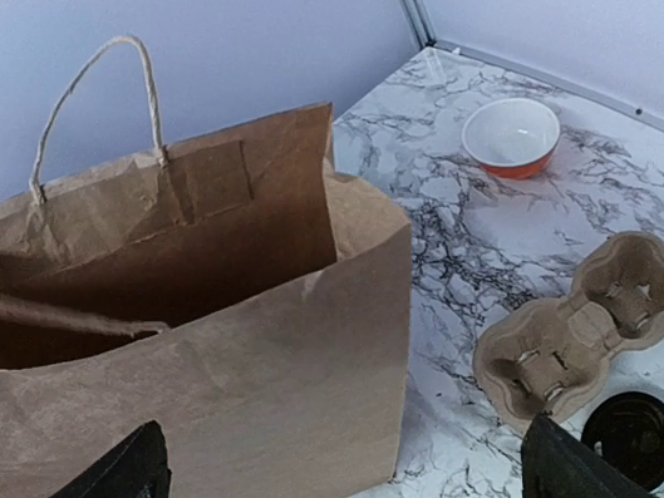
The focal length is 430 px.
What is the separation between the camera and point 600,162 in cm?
44.4

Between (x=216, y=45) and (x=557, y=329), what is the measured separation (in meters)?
0.587

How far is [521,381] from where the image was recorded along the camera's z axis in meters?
0.356

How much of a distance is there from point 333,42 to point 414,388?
1.888 ft

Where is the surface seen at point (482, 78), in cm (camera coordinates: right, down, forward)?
(23.6, -26.6, 61.5)

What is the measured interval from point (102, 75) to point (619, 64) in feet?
2.337

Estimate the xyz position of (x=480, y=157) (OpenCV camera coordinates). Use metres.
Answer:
(0.174, -0.107, 0.482)

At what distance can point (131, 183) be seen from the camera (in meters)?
0.210

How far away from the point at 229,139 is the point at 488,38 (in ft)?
1.986

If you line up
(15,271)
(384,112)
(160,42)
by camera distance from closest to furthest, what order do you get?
(15,271), (160,42), (384,112)

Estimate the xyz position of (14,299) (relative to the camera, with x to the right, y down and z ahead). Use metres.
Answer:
(-0.186, 0.031, 0.207)

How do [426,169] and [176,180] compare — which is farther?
[426,169]

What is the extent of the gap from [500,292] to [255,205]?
29.1 centimetres

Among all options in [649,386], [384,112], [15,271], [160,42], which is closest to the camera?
[15,271]

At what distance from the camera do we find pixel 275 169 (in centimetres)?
23.0

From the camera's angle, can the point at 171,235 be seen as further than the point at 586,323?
No

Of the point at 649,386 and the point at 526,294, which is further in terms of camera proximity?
the point at 526,294

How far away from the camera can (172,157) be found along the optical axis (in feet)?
0.691

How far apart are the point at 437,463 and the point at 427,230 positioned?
0.872 feet

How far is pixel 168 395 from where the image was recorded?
15.1 centimetres

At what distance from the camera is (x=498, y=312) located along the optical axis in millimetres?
409

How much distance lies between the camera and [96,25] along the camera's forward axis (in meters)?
0.478

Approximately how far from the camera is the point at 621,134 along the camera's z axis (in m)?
0.448
